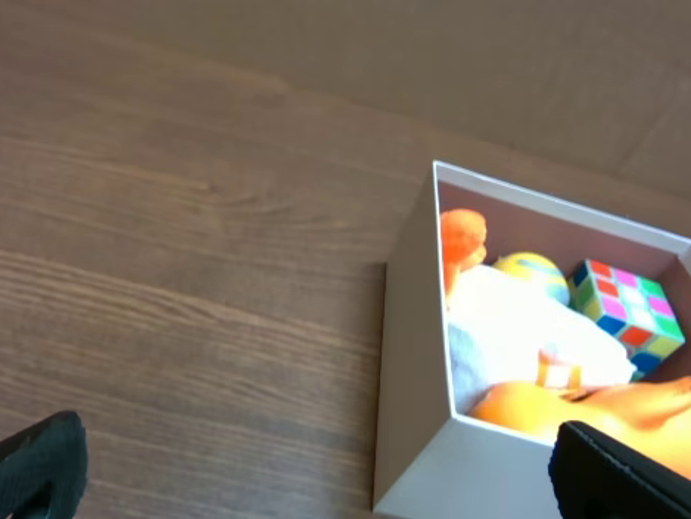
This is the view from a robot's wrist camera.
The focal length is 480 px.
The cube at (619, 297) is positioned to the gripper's right.
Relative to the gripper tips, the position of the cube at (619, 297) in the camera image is higher.
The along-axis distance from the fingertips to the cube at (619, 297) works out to 20.6 centimeters.
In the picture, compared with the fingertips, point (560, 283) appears higher.
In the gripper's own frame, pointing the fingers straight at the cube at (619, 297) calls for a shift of 19.9 centimeters right and 8.5 centimeters down.
